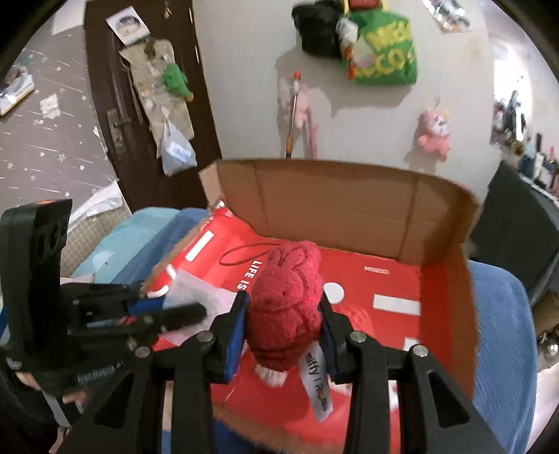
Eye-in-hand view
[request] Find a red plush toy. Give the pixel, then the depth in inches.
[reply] (x=287, y=307), 3.6 inches
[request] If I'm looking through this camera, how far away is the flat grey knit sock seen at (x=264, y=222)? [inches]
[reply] Not in frame.
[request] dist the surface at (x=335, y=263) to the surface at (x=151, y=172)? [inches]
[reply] 46.7 inches.
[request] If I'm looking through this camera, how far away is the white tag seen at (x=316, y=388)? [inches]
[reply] 3.3 inches.
